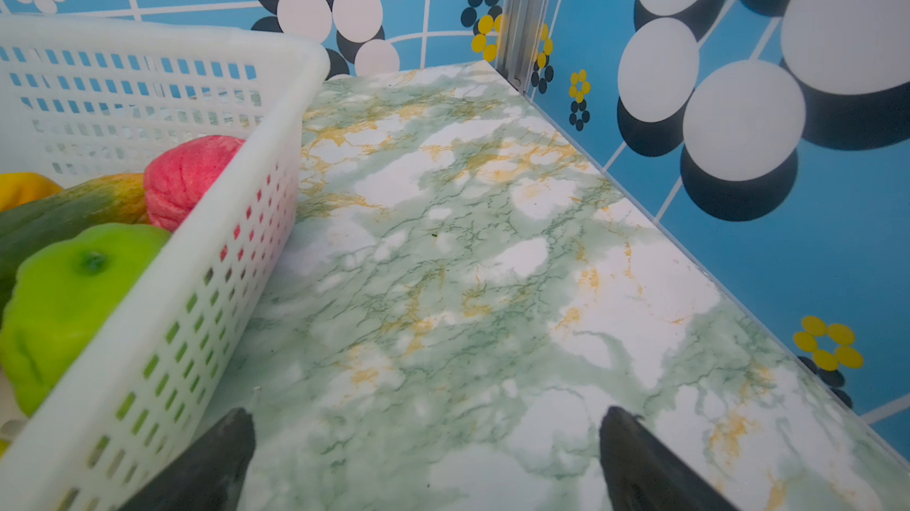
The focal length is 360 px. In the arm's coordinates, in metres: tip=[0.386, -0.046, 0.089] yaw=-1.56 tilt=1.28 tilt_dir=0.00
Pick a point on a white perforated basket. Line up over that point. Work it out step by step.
White perforated basket: at (66, 98)
Spot straight below the gripper: (416, 496)
Offset right in the picture ~ -0.221 m
Offset up in the picture ~ 0.178 m
Picture right, in the arm's axes = (cos(yaw), sin(yaw)) = (cos(-1.56), sin(-1.56)) = (0.011, -1.000)
Picture up, in the arm's axes = (-sin(yaw), cos(yaw)) = (1.000, 0.011)
Move = offset right * picture right + offset up * picture up = -0.221 * (0.011, -1.000) + 0.178 * (1.000, 0.011) = (0.176, 0.223) m
New position = tip + move = (0.386, -0.046) + (0.176, 0.223) = (0.562, 0.177) m
Distance to move = sqrt(0.176**2 + 0.223**2) = 0.284 m
Lined up to begin with (within 0.02 m)? 0.284 >= 0.02, so no
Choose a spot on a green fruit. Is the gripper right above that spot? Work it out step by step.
Green fruit: at (77, 276)
Spot straight below the gripper: (416, 496)
Offset right in the picture ~ -0.129 m
Offset up in the picture ~ 0.051 m
Picture right, in the arm's axes = (cos(yaw), sin(yaw)) = (cos(-1.56), sin(-1.56)) = (0.011, -1.000)
Picture up, in the arm's axes = (-sin(yaw), cos(yaw)) = (1.000, 0.011)
Move = offset right * picture right + offset up * picture up = -0.129 * (0.011, -1.000) + 0.051 * (1.000, 0.011) = (0.050, 0.130) m
New position = tip + move = (0.386, -0.046) + (0.050, 0.130) = (0.436, 0.084) m
Distance to move = sqrt(0.050**2 + 0.130**2) = 0.139 m
Lined up (within 0.02 m)? 0.139 >= 0.02, so no
